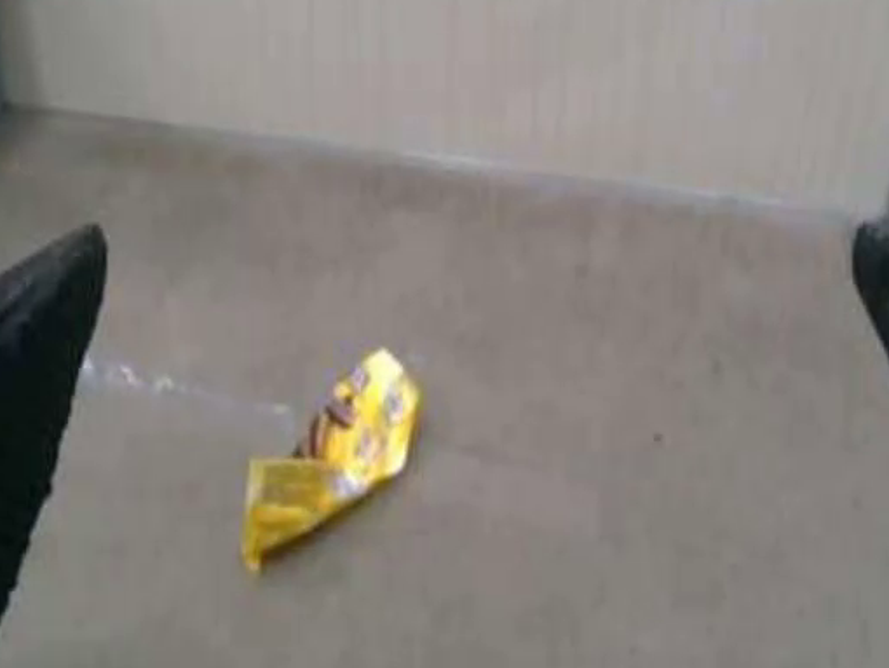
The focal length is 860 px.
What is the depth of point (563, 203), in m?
1.070
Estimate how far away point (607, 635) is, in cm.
59.7
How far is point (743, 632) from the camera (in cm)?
59.9
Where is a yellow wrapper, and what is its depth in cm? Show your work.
Location: (352, 449)
Edge pixels: (242, 538), (416, 385)
Apparent size = sqrt((416 - 242)^2 + (538 - 385)^2) = 232 px
Actual size ≈ 19.1 cm
Distance from the camera = focal length * actual size / apparent size = 860 * 19.1 / 232 = 70.8 cm
